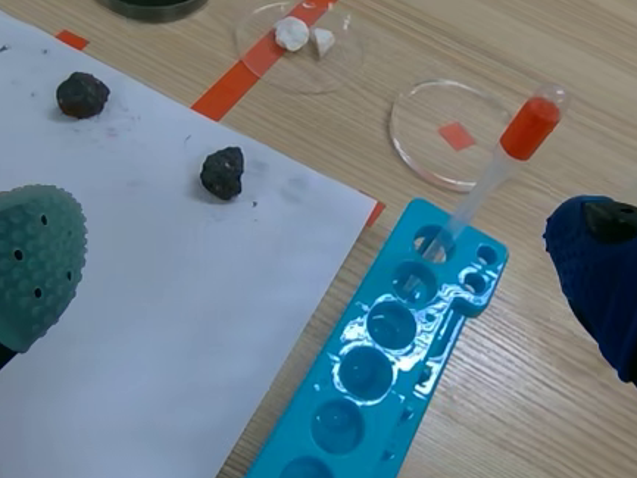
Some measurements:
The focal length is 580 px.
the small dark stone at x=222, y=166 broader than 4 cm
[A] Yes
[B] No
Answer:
[B] No
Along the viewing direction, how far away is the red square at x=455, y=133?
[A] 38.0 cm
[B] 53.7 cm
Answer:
[A] 38.0 cm
